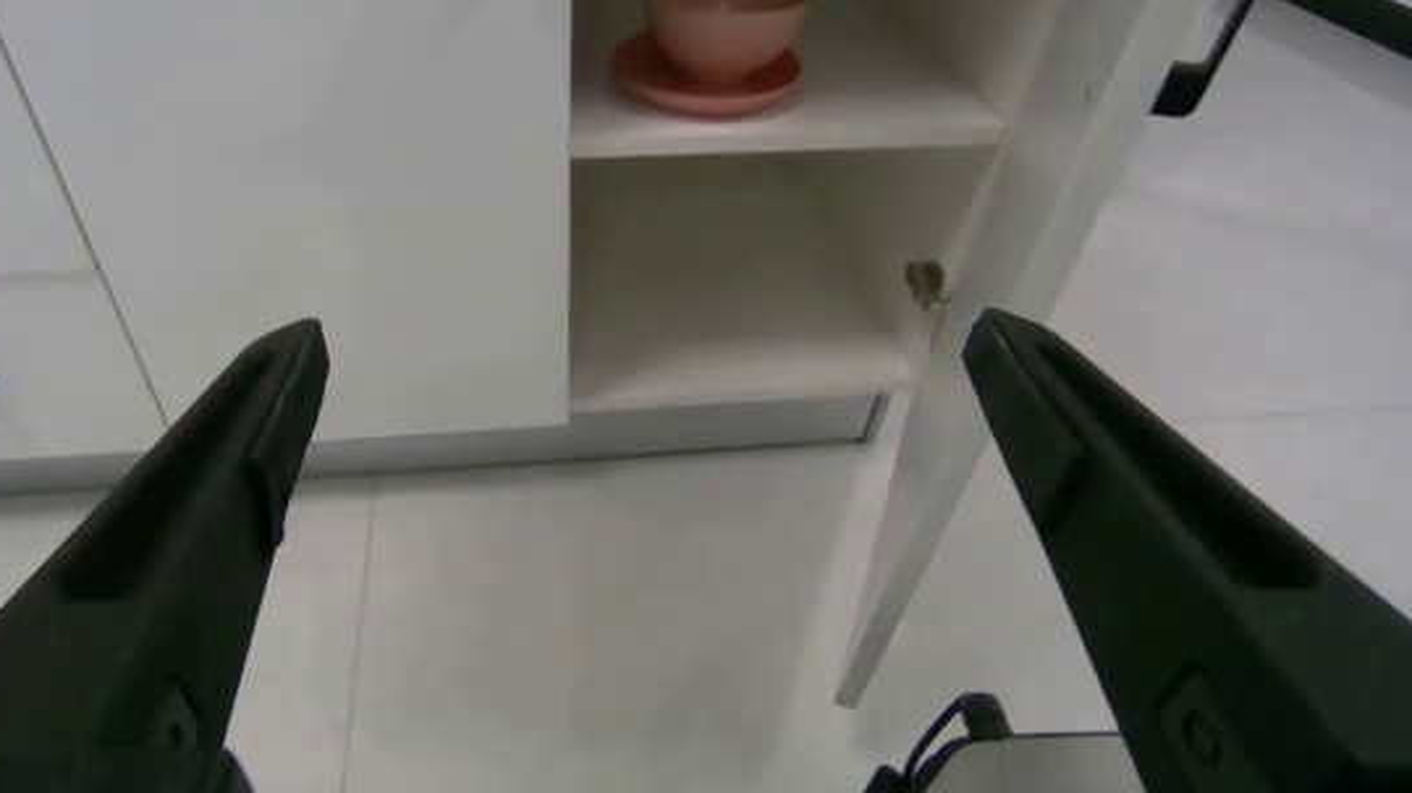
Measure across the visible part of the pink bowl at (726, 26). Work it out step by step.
Real size: about 12.7 cm
Edges: (650, 26), (800, 26)
Size in the image = 800 - 650 = 150 px
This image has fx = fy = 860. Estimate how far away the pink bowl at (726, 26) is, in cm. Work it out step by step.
Depth = focal length * real size / size in the image = 860 * 12.7 / 150 = 72.8 cm
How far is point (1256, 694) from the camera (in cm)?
7.4
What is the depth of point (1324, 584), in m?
0.08
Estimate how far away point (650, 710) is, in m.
0.77
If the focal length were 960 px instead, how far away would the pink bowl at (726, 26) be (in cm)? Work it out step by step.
Depth = focal length * real size / size in the image = 960 * 12.7 / 150 = 81.3 cm
